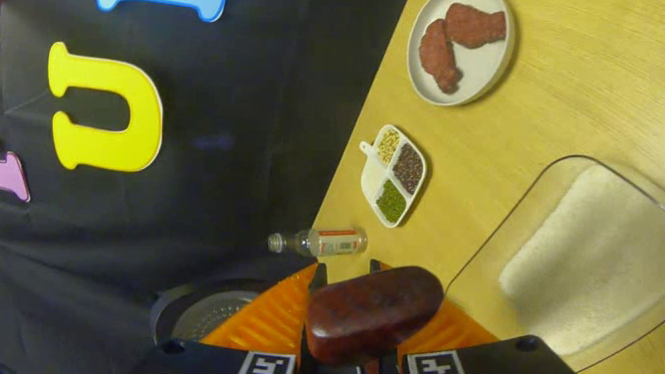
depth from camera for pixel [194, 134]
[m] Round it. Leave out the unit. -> 0.68
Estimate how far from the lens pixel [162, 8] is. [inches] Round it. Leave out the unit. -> 19
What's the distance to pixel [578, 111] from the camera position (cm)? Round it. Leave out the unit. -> 25
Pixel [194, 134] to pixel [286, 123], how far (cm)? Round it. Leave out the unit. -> 22
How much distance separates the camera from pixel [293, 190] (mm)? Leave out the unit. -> 844
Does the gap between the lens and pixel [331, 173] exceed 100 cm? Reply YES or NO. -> NO
